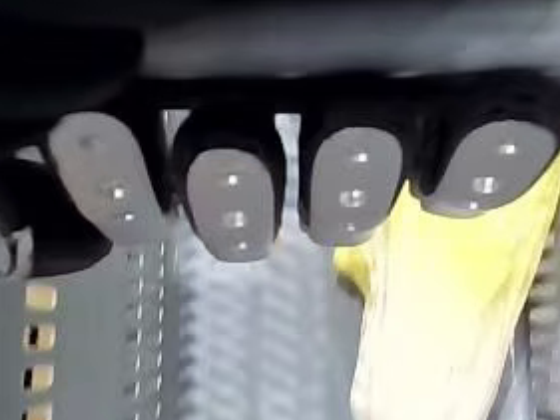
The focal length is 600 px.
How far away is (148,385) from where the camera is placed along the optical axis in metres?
0.299

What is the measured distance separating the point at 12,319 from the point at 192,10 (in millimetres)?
139

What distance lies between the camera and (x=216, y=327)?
1.094 feet

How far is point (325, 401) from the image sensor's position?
0.322 meters

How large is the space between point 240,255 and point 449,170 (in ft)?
0.115

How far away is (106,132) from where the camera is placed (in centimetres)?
7.8

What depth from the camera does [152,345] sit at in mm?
304

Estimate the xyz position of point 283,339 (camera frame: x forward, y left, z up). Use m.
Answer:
(0.330, -0.002, -0.072)

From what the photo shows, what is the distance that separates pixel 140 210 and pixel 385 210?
3.7 cm

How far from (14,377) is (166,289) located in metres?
0.153

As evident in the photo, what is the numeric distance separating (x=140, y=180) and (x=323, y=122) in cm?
2.7

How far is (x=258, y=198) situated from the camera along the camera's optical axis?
0.086 m

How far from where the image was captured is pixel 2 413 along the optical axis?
0.168 metres

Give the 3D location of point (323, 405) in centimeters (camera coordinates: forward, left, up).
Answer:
(32.1, -2.4, -10.6)

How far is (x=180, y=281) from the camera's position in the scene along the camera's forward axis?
0.337m

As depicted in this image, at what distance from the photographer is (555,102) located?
78 millimetres

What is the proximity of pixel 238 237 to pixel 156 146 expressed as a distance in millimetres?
19

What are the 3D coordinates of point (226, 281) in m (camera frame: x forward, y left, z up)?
(0.338, 0.031, -0.041)
